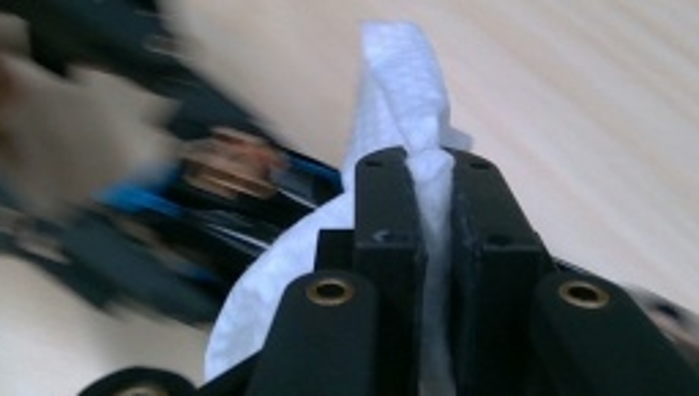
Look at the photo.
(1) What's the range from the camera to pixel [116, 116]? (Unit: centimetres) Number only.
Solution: 22
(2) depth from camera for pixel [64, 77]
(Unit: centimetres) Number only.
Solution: 17
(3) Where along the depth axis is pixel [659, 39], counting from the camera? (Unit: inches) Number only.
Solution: 9
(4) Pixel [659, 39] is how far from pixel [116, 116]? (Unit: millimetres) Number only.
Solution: 211
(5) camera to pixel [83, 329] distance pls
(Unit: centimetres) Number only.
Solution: 18
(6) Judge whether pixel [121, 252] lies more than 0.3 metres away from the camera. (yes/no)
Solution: no
